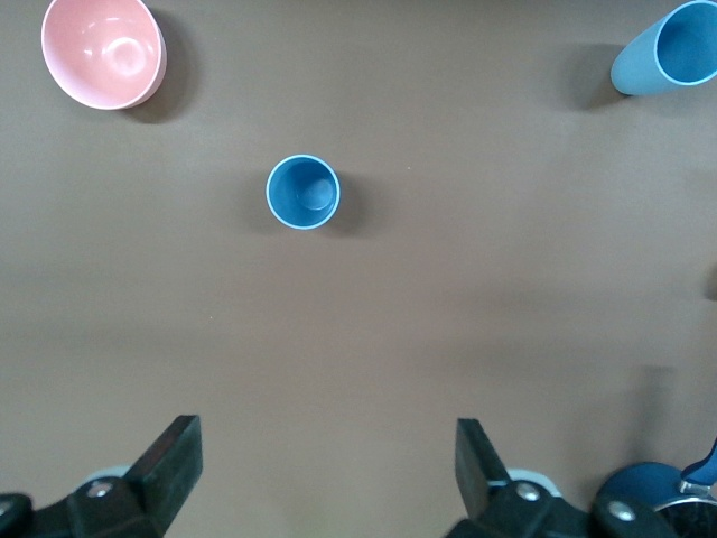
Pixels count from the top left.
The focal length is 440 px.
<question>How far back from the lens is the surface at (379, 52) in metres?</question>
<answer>0.532 metres</answer>
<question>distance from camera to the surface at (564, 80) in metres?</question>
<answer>0.534 metres</answer>
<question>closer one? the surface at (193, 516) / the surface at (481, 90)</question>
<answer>the surface at (481, 90)</answer>
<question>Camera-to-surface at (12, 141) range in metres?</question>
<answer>0.560 metres</answer>
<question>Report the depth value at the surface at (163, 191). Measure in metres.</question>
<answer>0.570 metres</answer>
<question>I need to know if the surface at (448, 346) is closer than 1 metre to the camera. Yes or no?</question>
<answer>yes</answer>
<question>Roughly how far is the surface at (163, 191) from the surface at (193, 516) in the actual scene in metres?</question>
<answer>0.496 metres</answer>
